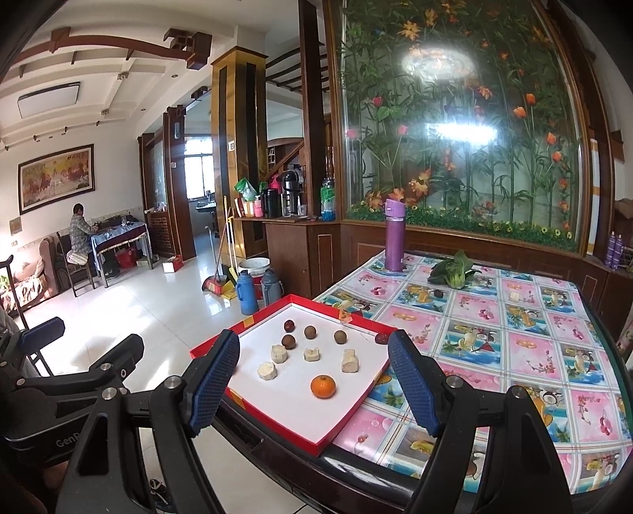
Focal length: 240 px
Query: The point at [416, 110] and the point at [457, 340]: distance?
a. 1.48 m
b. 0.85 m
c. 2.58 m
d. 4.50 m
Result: a
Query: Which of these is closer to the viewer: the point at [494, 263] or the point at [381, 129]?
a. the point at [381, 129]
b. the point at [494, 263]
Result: b
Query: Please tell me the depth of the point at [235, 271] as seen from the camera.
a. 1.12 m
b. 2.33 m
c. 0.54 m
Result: b
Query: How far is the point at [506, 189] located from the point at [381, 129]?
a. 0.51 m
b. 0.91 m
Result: b
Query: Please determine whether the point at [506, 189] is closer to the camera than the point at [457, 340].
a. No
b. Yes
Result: a
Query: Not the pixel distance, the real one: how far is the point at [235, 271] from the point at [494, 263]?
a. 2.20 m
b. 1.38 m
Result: a
